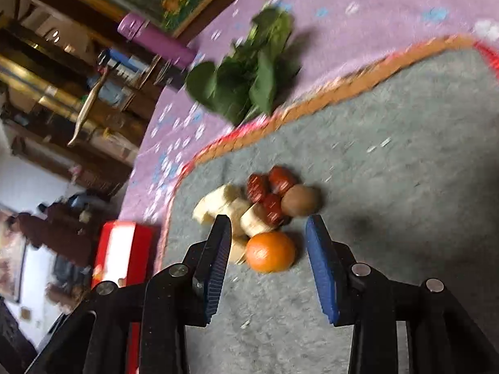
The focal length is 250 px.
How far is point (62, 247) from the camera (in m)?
2.00
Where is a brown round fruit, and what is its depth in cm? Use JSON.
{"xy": [300, 201], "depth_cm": 16.6}
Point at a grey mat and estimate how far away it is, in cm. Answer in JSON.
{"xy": [404, 195], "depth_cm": 13.4}
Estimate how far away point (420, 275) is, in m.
0.11
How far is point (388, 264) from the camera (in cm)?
12.4
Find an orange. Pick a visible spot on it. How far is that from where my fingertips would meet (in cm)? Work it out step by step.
Where the fingertips would meet: pixel (266, 228), depth ~ 12.9 cm
Orange: pixel (271, 251), depth ~ 15.4 cm
Ahead = object depth - fingertip depth = 15.4 - 12.9 = 2.5 cm
Right of the fingertips ~ 0.3 cm
Down from the fingertips ~ 2.3 cm
Distance = sqrt(ahead**2 + right**2 + down**2) = sqrt(2.5**2 + 0.3**2 + 2.3**2) = 3.4 cm
